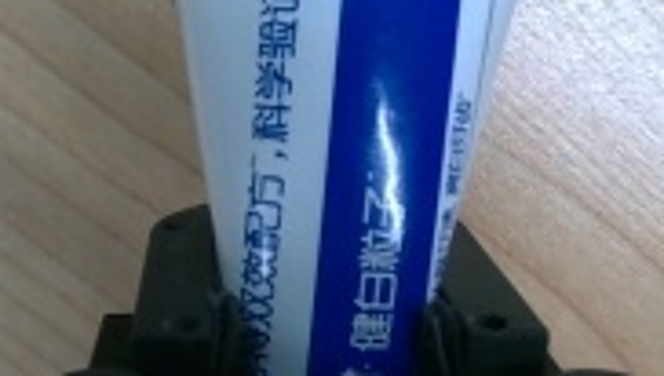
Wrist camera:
Query: What's the additional depth of the spot at pixel <184, 191> compared with the spot at pixel <158, 344>? Reply in plain English.
Result: Looks like 0.055 m.
Query: Work out how far the spot at pixel <20, 235> is from the camera's viewpoint. Reply in plain English.
Result: About 0.126 m from the camera.
Query: hey which is further back, the spot at pixel <125, 78> or the spot at pixel <487, 374>
Reply in plain English.
Result: The spot at pixel <125, 78>, I'd say.
Query: the spot at pixel <603, 45> vs the spot at pixel <260, 93>, which is further away
Reply in plain English.
Result: I think the spot at pixel <603, 45>.
Query: What's the 3D distance the spot at pixel <184, 191> to the spot at pixel <158, 344>? Reply in plain English.
Result: Close to 0.057 m.
Query: How far is the spot at pixel <20, 235> from the spot at pixel <603, 45>? Reply in plain English.
Result: It comes to 0.097 m.
Query: Please estimate how far the spot at pixel <125, 78> lies from the spot at pixel <260, 93>. Reply in plain English.
Result: Straight line: 0.055 m.
